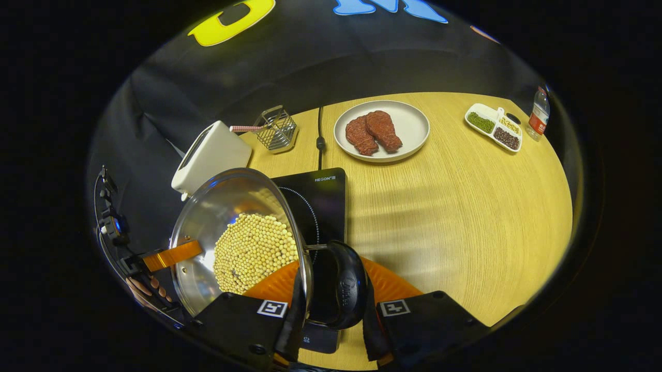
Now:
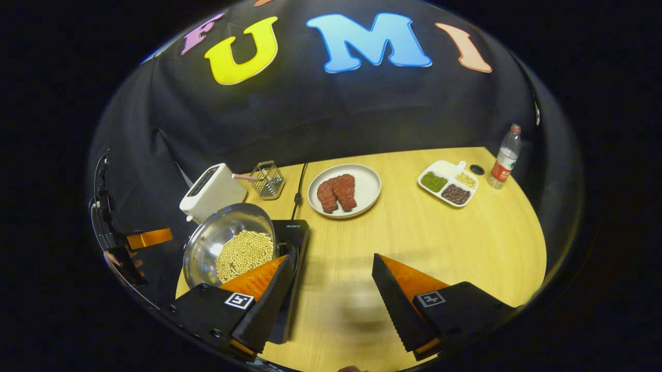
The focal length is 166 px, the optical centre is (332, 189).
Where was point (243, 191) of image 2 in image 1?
[247, 149]
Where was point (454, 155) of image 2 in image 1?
[488, 101]
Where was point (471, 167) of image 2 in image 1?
[508, 115]
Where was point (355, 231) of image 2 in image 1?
[408, 177]
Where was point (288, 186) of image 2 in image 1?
[303, 134]
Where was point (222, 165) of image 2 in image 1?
[217, 123]
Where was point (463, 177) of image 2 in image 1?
[506, 123]
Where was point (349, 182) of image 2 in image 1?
[385, 119]
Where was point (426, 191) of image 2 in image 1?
[477, 132]
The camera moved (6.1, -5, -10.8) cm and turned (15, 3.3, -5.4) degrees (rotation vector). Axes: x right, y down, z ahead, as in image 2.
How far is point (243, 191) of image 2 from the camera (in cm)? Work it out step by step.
Same point in image 1: (247, 149)
Lens distortion: too large to triangulate
Depth ≈ 54.4 cm
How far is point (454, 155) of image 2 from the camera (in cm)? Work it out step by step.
Same point in image 1: (488, 101)
Lens distortion: too large to triangulate
Depth ≈ 47.9 cm
